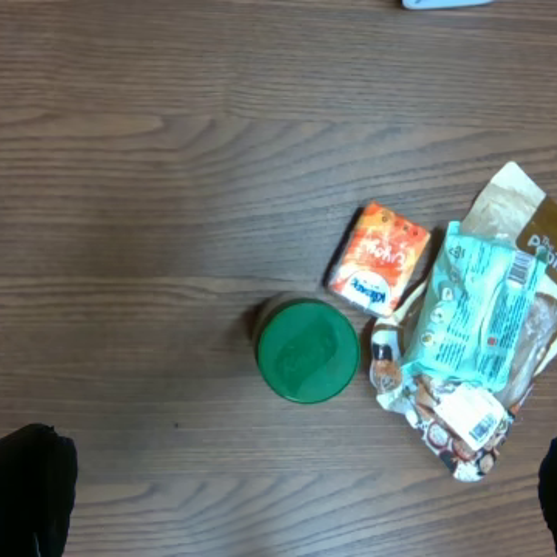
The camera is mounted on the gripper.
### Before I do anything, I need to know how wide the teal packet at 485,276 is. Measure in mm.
72

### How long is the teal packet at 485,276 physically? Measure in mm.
108

